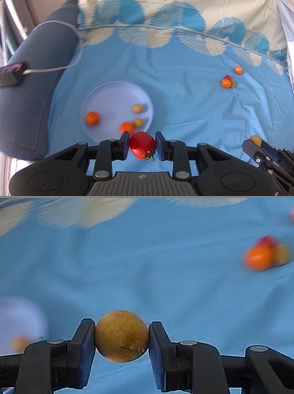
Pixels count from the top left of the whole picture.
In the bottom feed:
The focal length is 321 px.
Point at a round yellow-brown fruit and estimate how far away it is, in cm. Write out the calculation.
Location: (122, 335)
Edges: (122, 310), (122, 363)
Apparent size = 363 − 310 = 53 px
Real size ≈ 2.2 cm
Depth = focal length × real size ÷ apparent size = 321 × 2.2 ÷ 53 = 13.3 cm
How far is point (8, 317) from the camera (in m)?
0.472
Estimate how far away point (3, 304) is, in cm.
48.6
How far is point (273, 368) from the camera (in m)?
0.081
